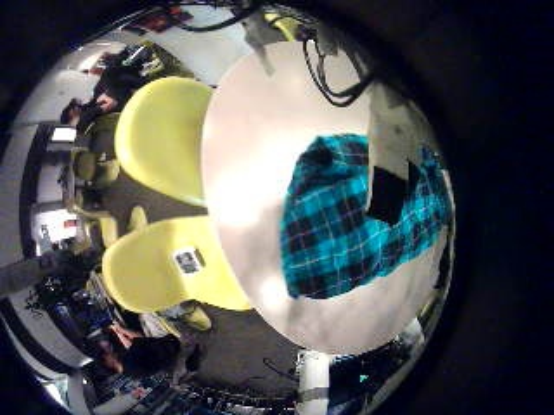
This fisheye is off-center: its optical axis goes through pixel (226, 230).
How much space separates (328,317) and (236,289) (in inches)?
18.44

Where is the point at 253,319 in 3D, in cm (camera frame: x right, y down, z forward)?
(28.4, 90.0, 113.4)

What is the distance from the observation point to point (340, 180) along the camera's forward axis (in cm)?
12.8

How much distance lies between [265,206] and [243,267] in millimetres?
113

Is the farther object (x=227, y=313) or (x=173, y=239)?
(x=227, y=313)

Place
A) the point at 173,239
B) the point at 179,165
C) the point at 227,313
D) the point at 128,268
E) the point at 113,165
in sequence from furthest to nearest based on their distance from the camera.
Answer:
the point at 113,165
the point at 227,313
the point at 173,239
the point at 128,268
the point at 179,165

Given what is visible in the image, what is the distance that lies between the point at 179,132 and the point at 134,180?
5.729 ft

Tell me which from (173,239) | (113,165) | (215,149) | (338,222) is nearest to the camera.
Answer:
(338,222)

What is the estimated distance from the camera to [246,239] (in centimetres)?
21.7

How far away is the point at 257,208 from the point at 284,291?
0.502 ft

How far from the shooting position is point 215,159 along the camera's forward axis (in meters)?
0.215

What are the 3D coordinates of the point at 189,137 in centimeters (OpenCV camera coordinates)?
(-11.3, -29.3, 34.6)

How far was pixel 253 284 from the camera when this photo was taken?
0.225 metres

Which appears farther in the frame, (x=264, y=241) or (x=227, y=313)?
(x=227, y=313)

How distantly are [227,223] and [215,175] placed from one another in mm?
89

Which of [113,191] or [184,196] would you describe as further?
[113,191]

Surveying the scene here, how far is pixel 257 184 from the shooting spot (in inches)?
7.67

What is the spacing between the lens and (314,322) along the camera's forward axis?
7.32 inches

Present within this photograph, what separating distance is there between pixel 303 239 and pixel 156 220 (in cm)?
159.8

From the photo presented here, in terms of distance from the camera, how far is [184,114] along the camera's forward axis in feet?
1.013

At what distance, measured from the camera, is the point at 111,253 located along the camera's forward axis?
427 mm

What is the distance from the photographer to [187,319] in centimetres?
132.3

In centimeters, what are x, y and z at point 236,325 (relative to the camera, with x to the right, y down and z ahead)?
(12.0, 105.9, 122.5)
